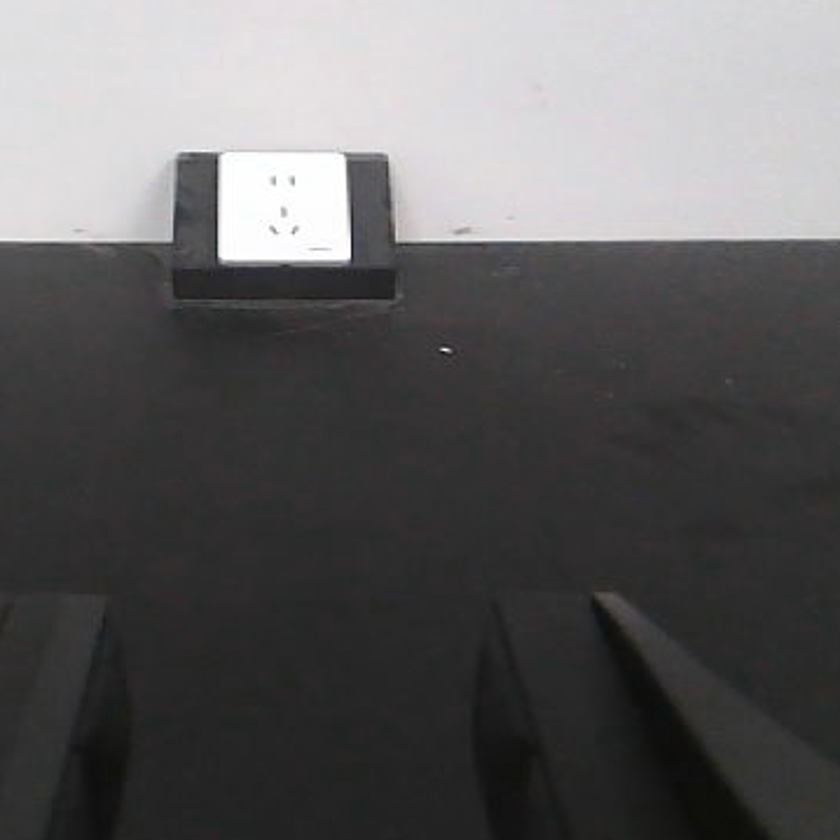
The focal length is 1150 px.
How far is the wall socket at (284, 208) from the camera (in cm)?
75.5
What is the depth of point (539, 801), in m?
0.091
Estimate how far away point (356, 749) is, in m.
0.445
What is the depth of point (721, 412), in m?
0.646
